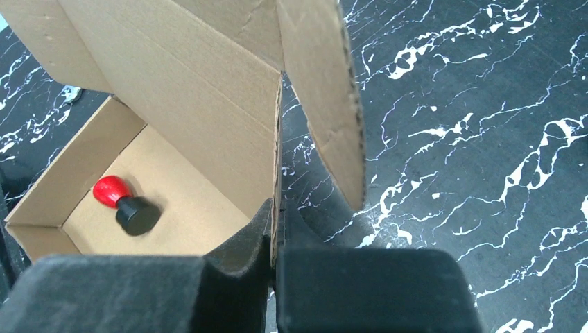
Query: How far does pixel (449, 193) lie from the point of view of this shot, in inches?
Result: 11.1 in
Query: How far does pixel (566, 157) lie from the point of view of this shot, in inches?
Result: 10.5 in
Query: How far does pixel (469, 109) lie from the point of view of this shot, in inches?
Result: 11.7 in
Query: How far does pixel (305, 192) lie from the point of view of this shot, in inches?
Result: 12.5 in
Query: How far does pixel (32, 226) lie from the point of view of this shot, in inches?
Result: 14.1 in
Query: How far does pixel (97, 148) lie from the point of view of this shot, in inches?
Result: 14.1 in
